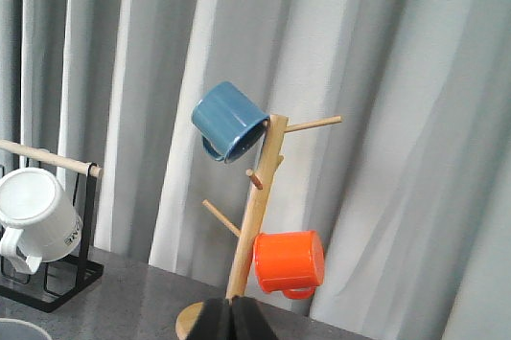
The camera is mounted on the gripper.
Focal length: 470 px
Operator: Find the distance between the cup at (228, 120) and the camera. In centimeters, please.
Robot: about 52.8 centimeters
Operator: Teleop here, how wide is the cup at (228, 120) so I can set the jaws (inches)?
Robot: about 3.3 inches
